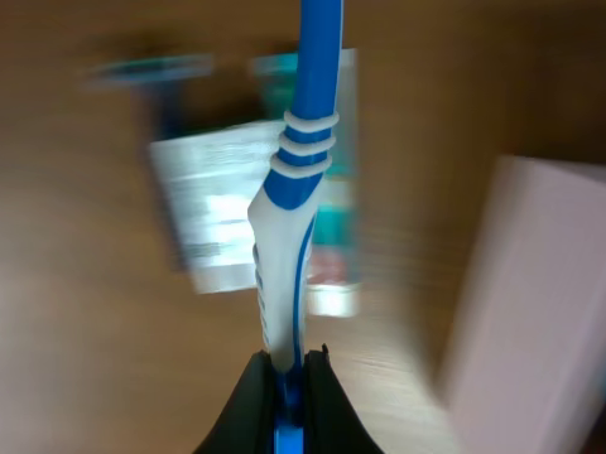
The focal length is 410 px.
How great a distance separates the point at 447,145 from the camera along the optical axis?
0.775ft

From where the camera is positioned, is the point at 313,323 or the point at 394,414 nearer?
the point at 313,323

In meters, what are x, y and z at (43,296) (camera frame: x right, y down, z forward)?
(-0.158, 0.043, 0.243)

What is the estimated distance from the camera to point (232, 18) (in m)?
0.203

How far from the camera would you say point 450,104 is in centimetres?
22.8

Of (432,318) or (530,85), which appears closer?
(530,85)

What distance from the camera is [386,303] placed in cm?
26.8

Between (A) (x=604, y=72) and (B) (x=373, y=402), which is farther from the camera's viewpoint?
(B) (x=373, y=402)

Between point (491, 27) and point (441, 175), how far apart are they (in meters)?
0.081

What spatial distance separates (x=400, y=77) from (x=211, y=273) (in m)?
0.145

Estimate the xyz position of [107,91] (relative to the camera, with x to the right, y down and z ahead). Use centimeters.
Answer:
(-10.1, -7.0, 20.8)

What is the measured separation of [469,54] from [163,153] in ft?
0.554

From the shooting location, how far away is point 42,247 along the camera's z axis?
0.232 meters

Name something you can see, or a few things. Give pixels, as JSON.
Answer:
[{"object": "toothbrush", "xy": [294, 240]}, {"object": "container", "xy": [570, 278]}]

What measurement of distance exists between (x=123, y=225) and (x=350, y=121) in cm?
14.2

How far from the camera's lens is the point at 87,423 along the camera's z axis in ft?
0.910

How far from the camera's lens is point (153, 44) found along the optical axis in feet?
0.667

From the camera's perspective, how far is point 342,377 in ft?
0.934
